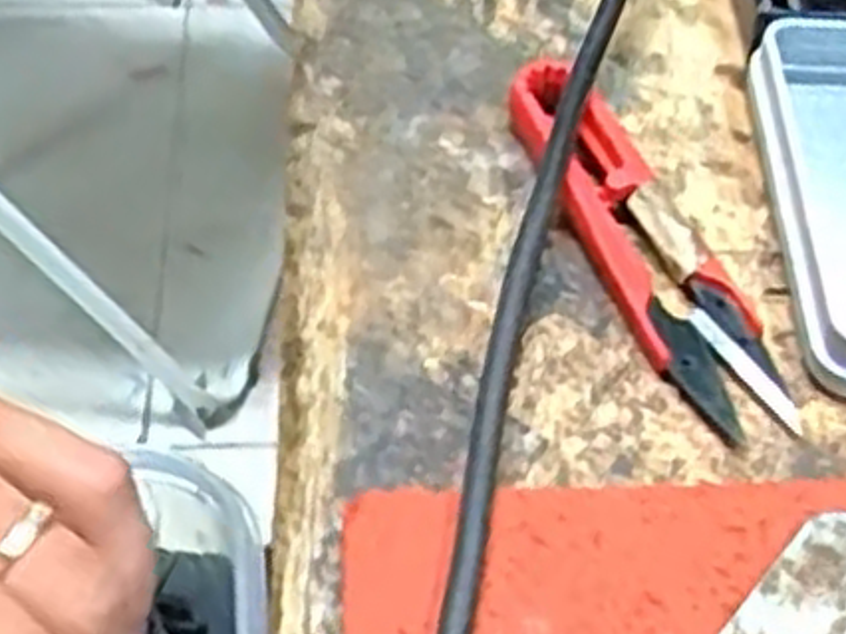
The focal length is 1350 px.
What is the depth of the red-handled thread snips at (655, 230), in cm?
27.4
